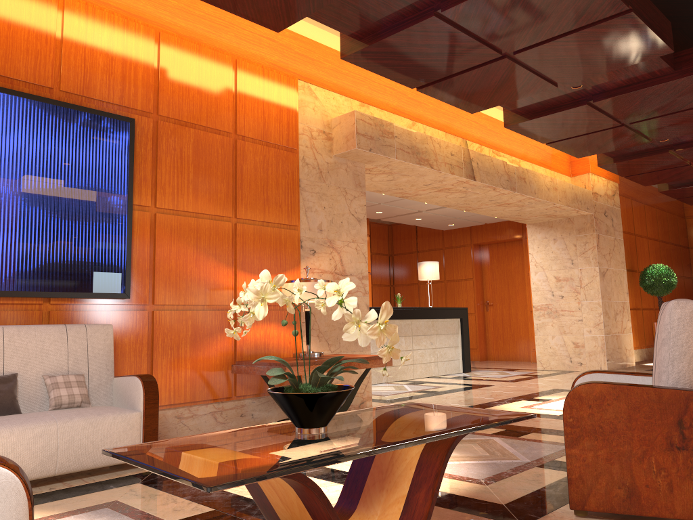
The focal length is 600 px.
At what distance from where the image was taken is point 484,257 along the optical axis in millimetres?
14131

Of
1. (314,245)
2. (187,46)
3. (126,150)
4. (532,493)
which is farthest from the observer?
(314,245)

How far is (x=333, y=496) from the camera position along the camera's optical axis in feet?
10.3

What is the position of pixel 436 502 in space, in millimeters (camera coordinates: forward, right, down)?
(2989, 450, 1326)

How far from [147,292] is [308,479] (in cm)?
332

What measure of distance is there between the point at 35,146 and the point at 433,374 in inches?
291

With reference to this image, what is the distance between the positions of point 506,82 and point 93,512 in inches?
203

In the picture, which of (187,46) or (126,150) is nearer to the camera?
(126,150)

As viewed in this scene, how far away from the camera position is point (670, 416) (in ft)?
8.45

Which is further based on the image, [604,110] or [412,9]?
[604,110]

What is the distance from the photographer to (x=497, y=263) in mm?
13875

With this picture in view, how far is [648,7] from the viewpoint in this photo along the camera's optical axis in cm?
508

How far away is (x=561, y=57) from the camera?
555cm

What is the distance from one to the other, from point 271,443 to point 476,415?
3.11 ft

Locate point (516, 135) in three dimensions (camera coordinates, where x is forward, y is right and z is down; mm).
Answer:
(9692, 2740, -1630)

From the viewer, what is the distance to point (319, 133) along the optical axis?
6.50m

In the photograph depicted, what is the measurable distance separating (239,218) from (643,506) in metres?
3.98

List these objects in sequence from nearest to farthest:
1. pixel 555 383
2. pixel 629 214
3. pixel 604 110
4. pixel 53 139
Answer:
pixel 53 139 < pixel 604 110 < pixel 555 383 < pixel 629 214

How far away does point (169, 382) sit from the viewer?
4.86m

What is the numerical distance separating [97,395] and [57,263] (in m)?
0.98

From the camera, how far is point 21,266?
4.13 meters

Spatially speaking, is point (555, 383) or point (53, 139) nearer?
point (53, 139)

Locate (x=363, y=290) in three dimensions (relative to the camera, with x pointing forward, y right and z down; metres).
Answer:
(6.70, 0.19, 0.60)
